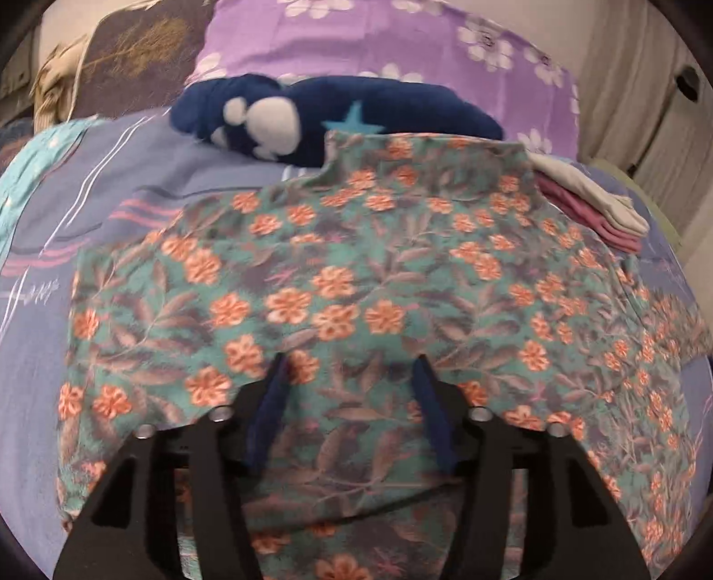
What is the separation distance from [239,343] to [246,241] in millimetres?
67

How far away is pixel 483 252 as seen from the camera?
18.3cm

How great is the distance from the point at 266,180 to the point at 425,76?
757mm

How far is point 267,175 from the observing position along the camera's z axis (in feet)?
0.697

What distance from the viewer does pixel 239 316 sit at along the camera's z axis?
12.5 cm

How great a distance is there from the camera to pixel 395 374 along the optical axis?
12.0cm

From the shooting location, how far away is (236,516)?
0.042m

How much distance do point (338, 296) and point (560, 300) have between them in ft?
0.561

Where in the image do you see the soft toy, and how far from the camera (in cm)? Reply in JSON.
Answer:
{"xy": [311, 115], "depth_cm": 22.0}

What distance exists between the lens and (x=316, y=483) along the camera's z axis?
0.084 metres

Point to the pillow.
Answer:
(379,47)

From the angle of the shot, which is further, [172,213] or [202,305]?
[172,213]

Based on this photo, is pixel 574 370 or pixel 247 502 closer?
pixel 247 502

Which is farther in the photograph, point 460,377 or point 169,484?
point 460,377

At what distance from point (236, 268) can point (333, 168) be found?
11.7cm

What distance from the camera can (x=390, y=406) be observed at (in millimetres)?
109

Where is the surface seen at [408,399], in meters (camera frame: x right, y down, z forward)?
(0.023, 0.048, 0.112)

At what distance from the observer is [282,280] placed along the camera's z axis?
0.143 metres

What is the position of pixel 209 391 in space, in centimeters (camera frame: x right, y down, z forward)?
(-6.1, 4.2, 9.9)
